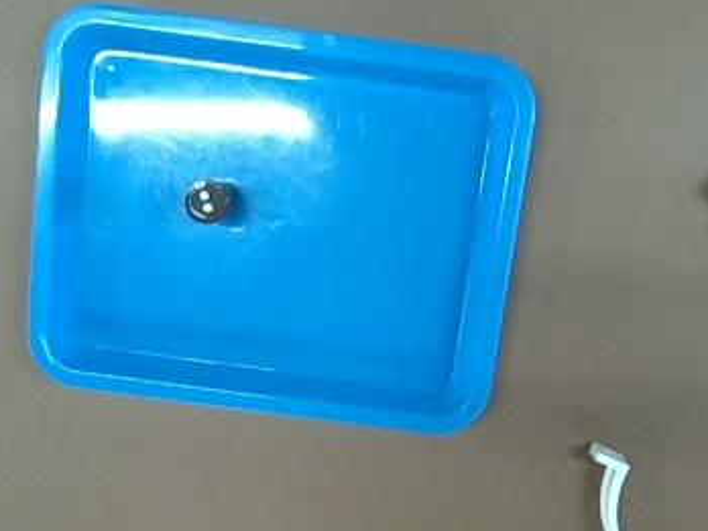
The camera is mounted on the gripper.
What's the actual width across the blue tray?
[1] 33.0 cm [2] 72.1 cm
-> 1
distance from camera to the blue tray?
[1] 28.2 cm [2] 57.9 cm
-> 2
